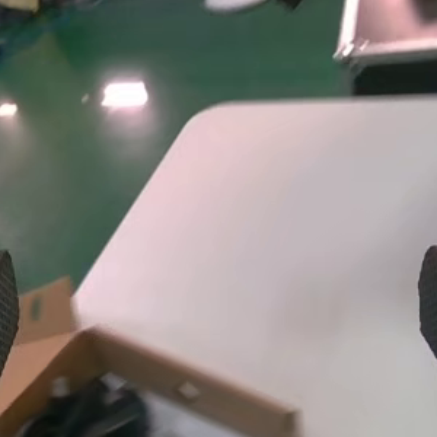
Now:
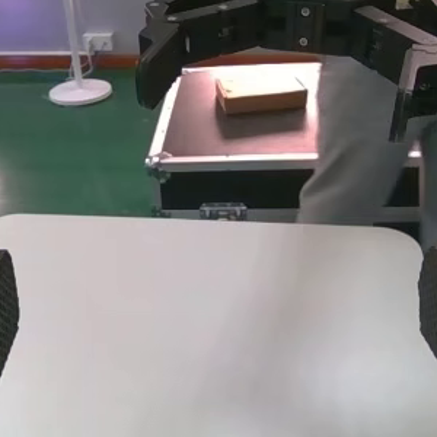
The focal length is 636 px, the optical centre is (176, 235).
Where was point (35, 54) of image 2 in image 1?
out of view
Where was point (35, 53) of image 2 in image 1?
out of view
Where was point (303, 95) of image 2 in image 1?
out of view
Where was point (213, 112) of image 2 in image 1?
out of view
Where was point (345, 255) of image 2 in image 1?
out of view
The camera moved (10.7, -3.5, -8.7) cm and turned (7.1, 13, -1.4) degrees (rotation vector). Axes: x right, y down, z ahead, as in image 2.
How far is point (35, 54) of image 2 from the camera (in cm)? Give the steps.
Match in image 1: out of view, so can't triangulate
Estimated depth ≈ 368.3 cm
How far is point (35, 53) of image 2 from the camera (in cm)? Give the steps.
Match in image 1: out of view, so can't triangulate
Estimated depth ≈ 368.3 cm
